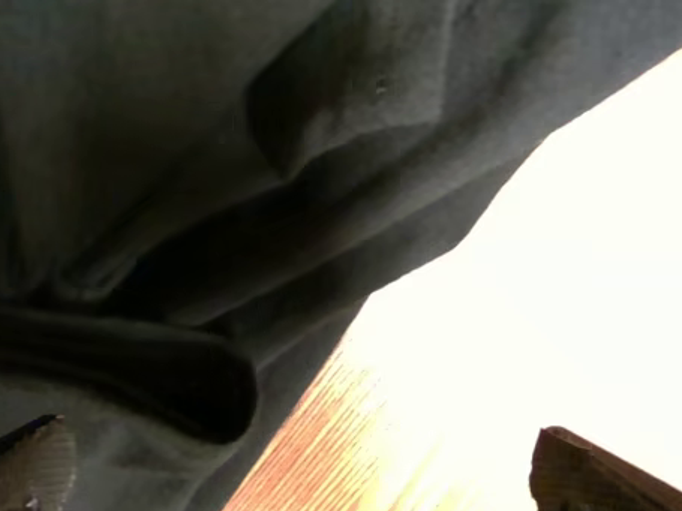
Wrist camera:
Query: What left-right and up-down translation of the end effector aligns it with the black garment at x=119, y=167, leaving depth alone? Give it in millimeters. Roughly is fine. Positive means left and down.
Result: 37, -48
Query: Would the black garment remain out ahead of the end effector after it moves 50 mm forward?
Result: No.
